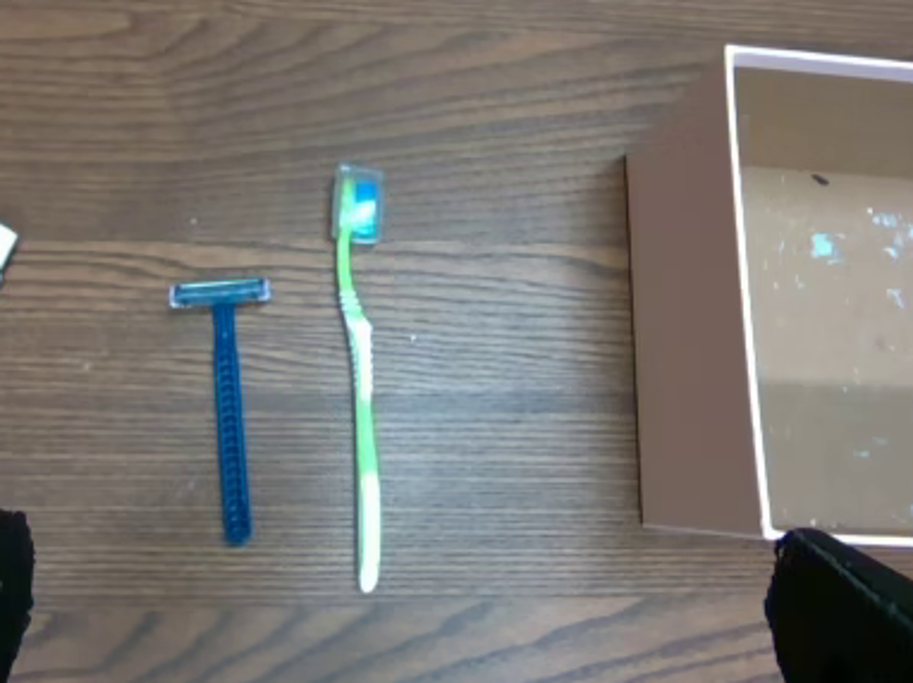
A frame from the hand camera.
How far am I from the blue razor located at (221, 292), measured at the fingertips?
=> The separation between the fingertips and the blue razor located at (221, 292) measures 26.1 centimeters.
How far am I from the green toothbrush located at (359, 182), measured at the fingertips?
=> The separation between the fingertips and the green toothbrush located at (359, 182) measures 28.6 centimeters.
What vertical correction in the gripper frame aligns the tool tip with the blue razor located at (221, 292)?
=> The gripper's vertical error to the blue razor located at (221, 292), expressed in its own frame, is 8.3 centimeters down.
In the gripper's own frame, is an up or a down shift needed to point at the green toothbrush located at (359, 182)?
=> In the gripper's own frame, the vertical direction toward the green toothbrush located at (359, 182) is down.
